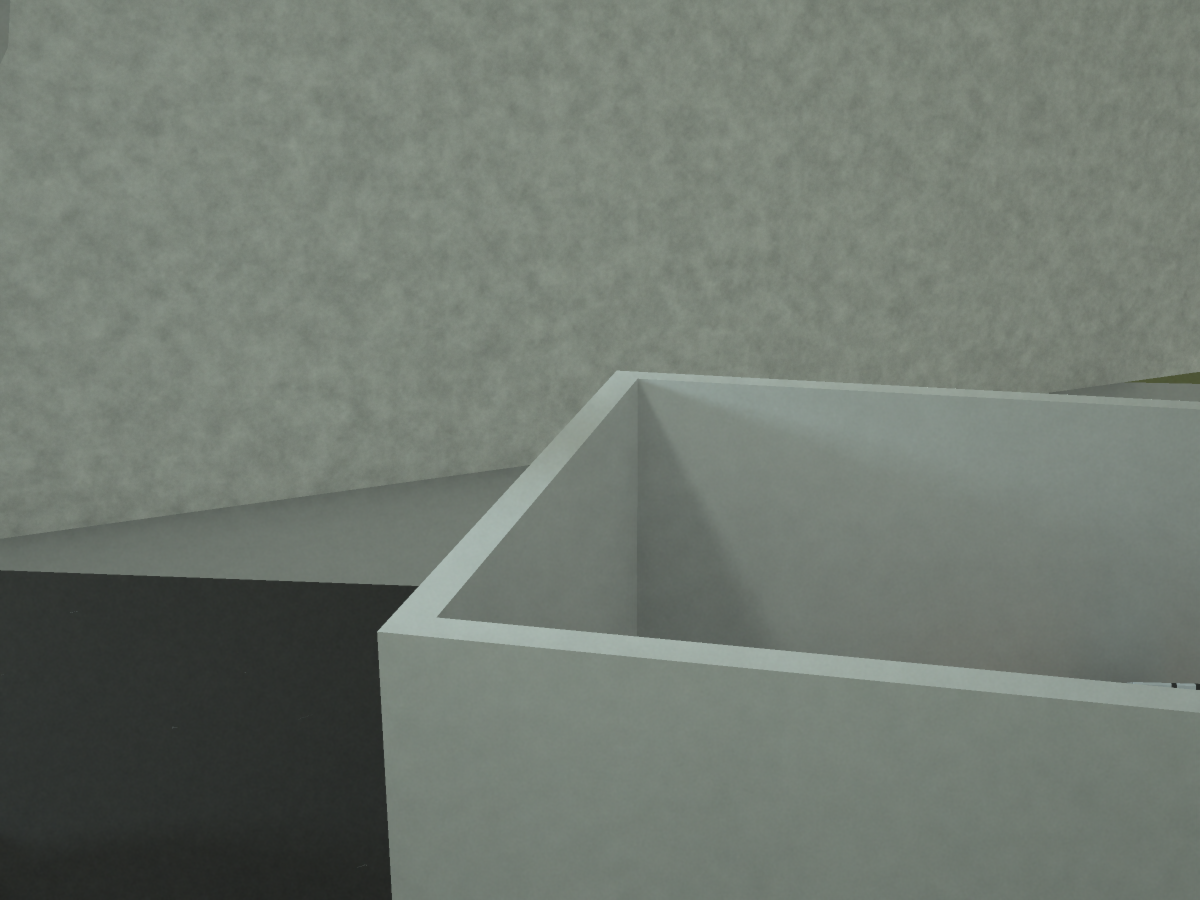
Question: Is the surface at (820,741) located more distant from the camera compared to the surface at (623,578)?
Answer: no

Question: Quick one: the surface at (1011,640) or the surface at (1193,225), which is farther out from the camera?
Answer: the surface at (1193,225)

Question: Can you tell how much farther the camera is from the surface at (837,358) than from the surface at (791,566)? A rough figure will do.
Answer: 394cm

Question: Distance from the surface at (856,650) to the surface at (820,741)? A rough figure will do.
Answer: 31cm

Question: What distance separates the surface at (1011,640) from the surface at (791,566)? A rough figure will do.
Answer: 10cm

Question: Camera distance of the surface at (856,650)? A rough figure will do.
Answer: 68cm

